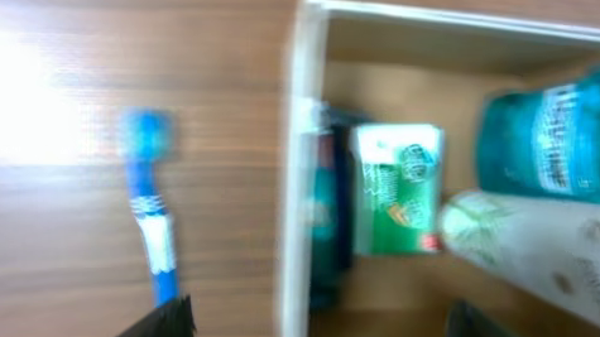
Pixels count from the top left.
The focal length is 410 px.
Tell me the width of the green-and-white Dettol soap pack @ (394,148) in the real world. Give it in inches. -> 2.4 in
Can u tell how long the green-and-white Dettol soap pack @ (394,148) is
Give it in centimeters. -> 9.0 cm
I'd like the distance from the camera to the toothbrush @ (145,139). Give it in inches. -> 10.7 in
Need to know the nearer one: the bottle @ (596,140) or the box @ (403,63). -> the bottle
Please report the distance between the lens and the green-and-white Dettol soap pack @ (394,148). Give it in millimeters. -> 280 mm
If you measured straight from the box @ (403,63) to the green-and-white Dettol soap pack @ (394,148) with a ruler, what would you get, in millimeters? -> 65 mm
